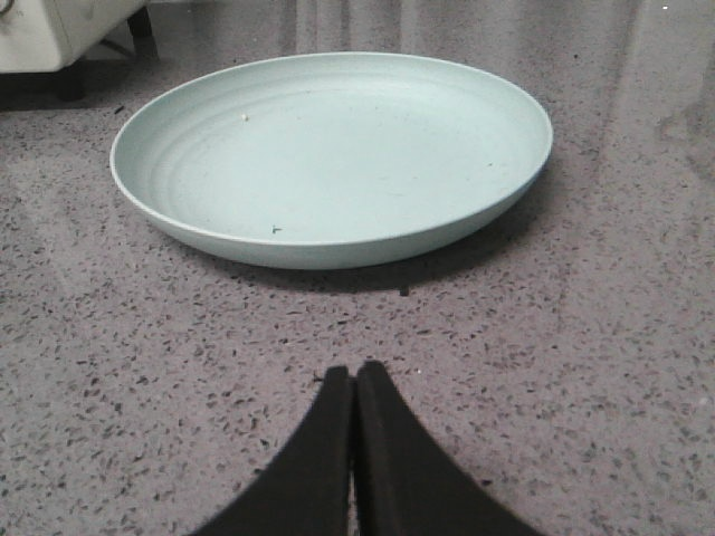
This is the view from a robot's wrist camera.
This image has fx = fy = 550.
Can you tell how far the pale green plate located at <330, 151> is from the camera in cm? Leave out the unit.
28.8
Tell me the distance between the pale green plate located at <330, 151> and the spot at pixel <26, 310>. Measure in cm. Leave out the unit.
15.6
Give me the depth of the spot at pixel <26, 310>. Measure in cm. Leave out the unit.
20.2
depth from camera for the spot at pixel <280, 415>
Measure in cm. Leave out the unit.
16.2
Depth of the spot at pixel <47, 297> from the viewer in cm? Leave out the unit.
20.7
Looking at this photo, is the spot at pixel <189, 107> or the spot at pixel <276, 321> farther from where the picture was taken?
spot at pixel <189, 107>
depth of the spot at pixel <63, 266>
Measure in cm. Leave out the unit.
22.3
